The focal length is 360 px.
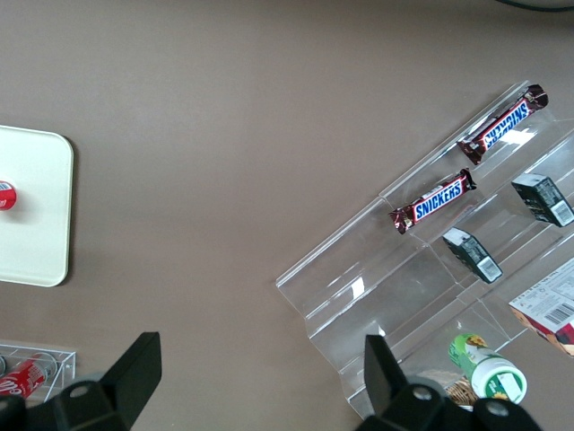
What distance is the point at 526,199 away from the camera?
0.498 meters

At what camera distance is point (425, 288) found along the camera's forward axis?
0.613 metres

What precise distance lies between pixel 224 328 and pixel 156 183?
276 millimetres

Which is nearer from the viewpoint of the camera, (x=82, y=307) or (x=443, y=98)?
(x=443, y=98)

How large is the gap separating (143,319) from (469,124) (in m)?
0.640

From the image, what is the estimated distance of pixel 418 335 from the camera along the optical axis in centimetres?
60.9

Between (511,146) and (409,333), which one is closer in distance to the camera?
(511,146)

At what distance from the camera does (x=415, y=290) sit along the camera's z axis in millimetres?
613

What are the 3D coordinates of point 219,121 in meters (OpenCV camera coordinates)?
(-0.120, -0.149, 0.581)

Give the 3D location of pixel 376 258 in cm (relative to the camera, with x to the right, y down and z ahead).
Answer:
(14.1, 7.7, 60.1)

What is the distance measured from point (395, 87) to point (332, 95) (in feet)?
0.331

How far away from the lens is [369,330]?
614 millimetres

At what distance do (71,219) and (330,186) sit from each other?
44.1cm

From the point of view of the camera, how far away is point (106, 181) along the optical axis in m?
0.598

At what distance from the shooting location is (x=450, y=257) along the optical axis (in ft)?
1.827

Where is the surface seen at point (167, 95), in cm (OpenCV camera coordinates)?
(-20.2, -18.9, 57.6)

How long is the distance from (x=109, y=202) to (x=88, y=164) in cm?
7.0

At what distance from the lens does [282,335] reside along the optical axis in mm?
626

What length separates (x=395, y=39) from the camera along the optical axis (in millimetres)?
562

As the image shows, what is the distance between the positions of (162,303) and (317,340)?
27.7 cm
